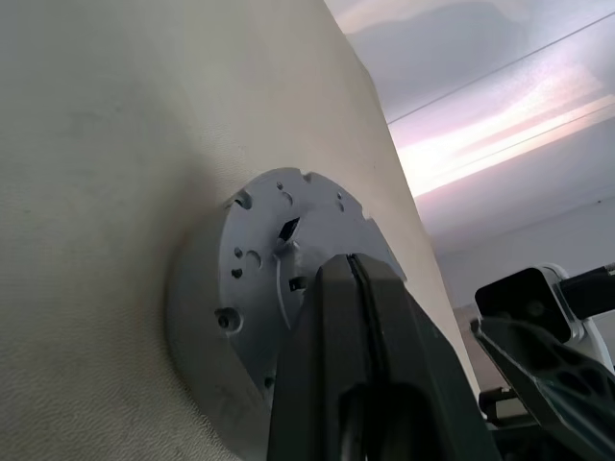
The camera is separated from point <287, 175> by 0.13 m.
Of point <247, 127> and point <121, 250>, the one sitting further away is point <247, 127>.
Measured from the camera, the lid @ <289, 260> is 0.11 m away.
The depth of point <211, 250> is 0.10 m.
